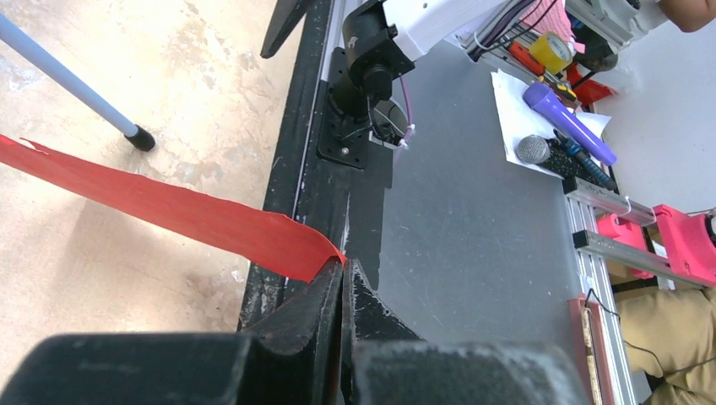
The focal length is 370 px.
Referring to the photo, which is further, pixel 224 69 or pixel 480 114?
pixel 480 114

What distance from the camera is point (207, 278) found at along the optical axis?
35.8 centimetres

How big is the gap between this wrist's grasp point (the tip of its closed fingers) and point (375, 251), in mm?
306

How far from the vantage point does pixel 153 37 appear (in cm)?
42.7

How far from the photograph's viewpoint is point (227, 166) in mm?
412

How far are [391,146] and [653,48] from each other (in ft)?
9.524

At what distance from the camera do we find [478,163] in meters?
0.610

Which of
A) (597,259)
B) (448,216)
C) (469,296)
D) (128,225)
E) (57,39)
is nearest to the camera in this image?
(128,225)

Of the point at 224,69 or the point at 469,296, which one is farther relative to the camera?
the point at 469,296

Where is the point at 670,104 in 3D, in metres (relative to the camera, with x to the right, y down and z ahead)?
(1.929, -0.625, 2.253)

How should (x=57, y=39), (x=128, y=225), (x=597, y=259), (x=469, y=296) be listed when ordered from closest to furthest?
(x=128, y=225)
(x=57, y=39)
(x=469, y=296)
(x=597, y=259)

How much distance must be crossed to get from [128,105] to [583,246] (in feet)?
2.330

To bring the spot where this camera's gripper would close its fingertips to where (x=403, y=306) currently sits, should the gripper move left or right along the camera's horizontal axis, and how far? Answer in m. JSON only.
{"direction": "right", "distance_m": 0.056}

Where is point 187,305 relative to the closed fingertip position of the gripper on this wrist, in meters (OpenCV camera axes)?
(-0.158, 0.072, 0.193)

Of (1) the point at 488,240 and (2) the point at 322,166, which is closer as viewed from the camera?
(2) the point at 322,166

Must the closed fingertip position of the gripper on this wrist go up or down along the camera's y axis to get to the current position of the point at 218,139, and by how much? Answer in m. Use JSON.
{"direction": "up", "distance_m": 0.099}

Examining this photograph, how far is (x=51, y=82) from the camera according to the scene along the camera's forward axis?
1.174 feet

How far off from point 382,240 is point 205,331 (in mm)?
224

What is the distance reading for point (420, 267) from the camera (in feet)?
1.555

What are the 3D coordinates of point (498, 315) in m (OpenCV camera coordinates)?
(0.190, 0.155, 0.506)

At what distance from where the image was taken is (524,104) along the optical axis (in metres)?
0.745

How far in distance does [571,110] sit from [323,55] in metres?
0.543

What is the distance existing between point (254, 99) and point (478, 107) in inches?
16.19

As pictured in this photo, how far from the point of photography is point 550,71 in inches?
33.51

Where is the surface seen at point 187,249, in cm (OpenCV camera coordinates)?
(-17.4, 4.5, 35.9)

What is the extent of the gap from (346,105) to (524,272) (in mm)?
369

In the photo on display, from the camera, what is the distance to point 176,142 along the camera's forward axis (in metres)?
0.394
